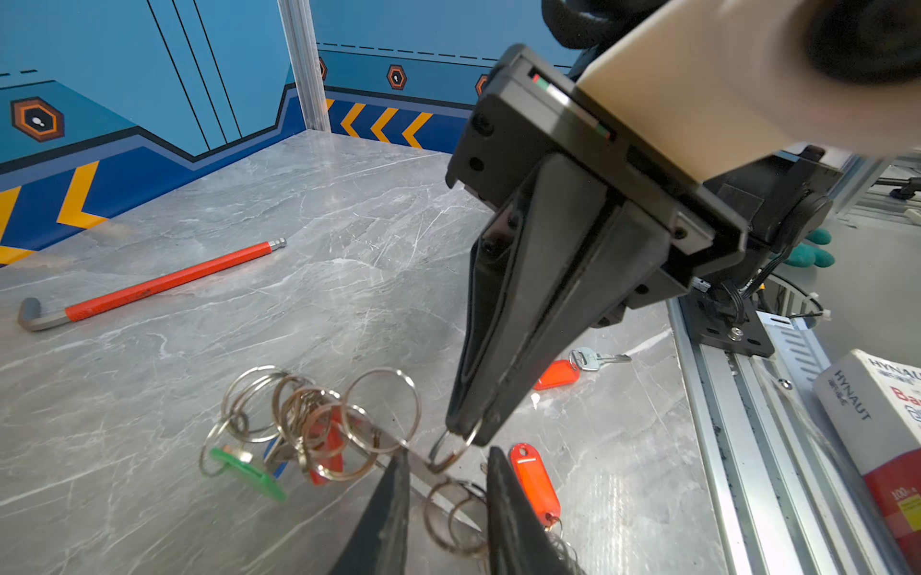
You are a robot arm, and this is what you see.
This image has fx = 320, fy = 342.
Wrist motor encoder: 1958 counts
How far vertically does the loose orange-tagged keys at column 535, row 480 sit from the gripper's forward line, in the gripper's own frame? Tell me briefly. Answer: Estimate: 11.8 centimetres down.
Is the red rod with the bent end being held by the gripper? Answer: No, the red rod is lying on the table.
If the end effector travels 10 centimetres straight along where it's pointed, does it stop short of the loose orange-tagged keys at column 535, row 480? Answer: Nope.
does the tool need to go right to center on the loose orange-tagged keys at column 535, row 480 Answer: Yep.
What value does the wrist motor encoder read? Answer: 1958 counts
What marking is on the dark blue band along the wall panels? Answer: Yellow-orange chevrons
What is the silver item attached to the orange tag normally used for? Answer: Opening a lock
